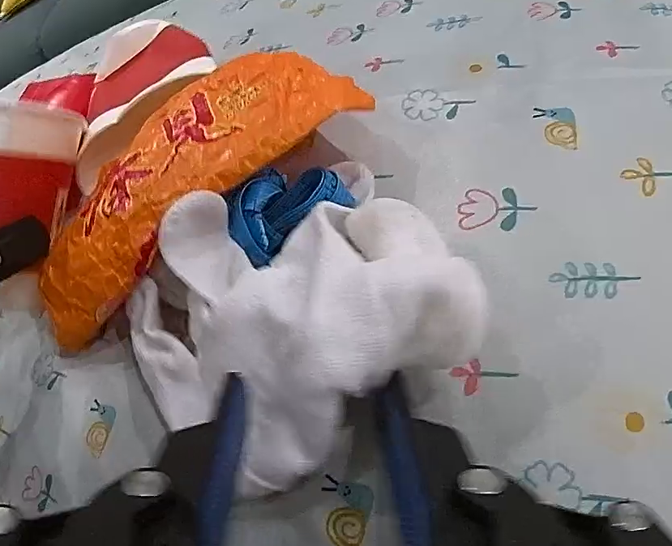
How far away from the viewer does the spot at pixel 280,341 sit?
A: 24.2 cm
B: 16.5 cm
C: 11.2 cm
C
Which of the spot at pixel 191,6 and the spot at pixel 216,131 is at the greater distance from the camera?
A: the spot at pixel 216,131
B: the spot at pixel 191,6
B
Compute the norm of the vector from the spot at pixel 191,6 to the spot at pixel 501,155.
A: 56.9 cm
B: 29.6 cm
C: 109.4 cm
B
Next, the distance between the spot at pixel 216,131 and the spot at pixel 472,80.
A: 5.2 cm
B: 18.0 cm
C: 9.7 cm
D: 2.8 cm
C
The spot at pixel 228,72 to the spot at pixel 531,479, how far?
A: 16.7 cm
B: 63.3 cm
C: 32.5 cm
A
How much distance separates the camera from the spot at pixel 501,155?
A: 15.4 cm
B: 6.8 cm
C: 23.3 cm
D: 10.2 cm
A
Work out whether the spot at pixel 531,479 or the spot at pixel 228,72 is the more distant one.
A: the spot at pixel 228,72
B: the spot at pixel 531,479
A
